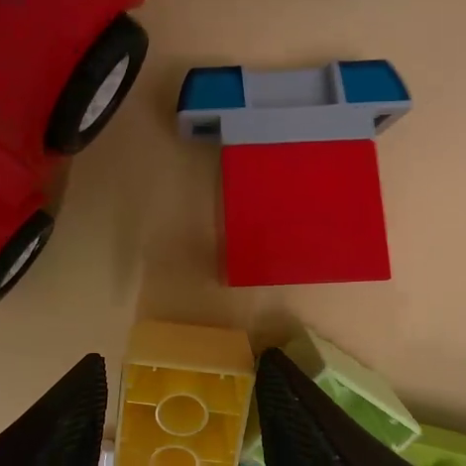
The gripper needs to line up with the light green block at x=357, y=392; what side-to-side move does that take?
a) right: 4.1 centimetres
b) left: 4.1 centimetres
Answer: a) right: 4.1 centimetres
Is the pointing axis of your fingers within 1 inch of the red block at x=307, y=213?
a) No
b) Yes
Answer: a) No
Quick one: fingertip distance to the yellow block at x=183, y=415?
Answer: 1.3 centimetres.
